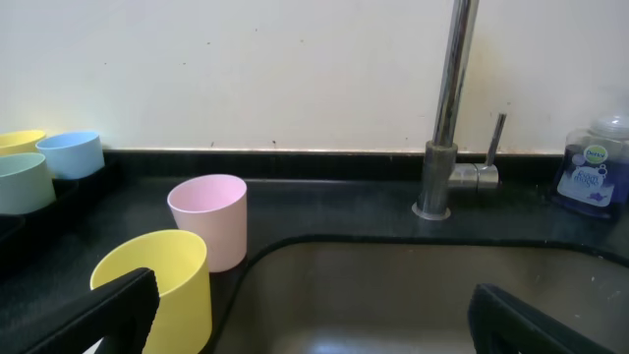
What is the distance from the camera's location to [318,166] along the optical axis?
49.9cm

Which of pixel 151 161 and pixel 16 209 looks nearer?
pixel 16 209

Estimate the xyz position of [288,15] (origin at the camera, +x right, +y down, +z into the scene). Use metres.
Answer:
(-0.033, -0.220, 0.428)

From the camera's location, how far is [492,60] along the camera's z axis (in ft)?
1.42

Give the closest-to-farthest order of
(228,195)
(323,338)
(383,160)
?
(323,338)
(228,195)
(383,160)

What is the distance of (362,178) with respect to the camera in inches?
19.55

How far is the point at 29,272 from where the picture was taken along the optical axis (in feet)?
1.10

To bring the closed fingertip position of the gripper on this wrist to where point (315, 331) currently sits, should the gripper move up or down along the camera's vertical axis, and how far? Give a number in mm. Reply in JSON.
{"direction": "down", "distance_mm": 95}

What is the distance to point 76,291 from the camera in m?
0.31

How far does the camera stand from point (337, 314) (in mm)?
291

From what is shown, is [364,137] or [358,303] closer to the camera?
[358,303]

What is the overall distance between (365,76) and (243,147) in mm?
217

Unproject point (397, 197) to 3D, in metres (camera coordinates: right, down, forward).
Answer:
(0.118, 0.024, 0.448)

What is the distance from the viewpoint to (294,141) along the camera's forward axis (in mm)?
505

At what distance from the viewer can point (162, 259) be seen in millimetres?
272

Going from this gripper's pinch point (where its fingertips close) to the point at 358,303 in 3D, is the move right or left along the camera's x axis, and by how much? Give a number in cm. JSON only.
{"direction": "right", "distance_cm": 4.2}

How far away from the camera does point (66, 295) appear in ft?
1.01

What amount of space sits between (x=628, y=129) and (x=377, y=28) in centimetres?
31.9

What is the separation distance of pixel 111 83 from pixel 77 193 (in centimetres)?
18.1

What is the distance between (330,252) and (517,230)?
0.723 feet

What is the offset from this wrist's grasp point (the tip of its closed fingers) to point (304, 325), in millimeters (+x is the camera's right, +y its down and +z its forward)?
(-8, 93, 184)

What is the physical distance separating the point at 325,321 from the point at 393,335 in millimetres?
59

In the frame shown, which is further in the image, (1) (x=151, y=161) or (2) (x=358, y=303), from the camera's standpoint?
(1) (x=151, y=161)

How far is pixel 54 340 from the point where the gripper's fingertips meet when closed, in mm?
62

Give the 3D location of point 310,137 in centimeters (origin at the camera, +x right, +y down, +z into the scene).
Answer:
(-0.4, -6.7, 50.1)

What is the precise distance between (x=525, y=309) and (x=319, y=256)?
0.29 meters

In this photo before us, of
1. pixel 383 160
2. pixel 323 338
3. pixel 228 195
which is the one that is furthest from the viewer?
pixel 383 160
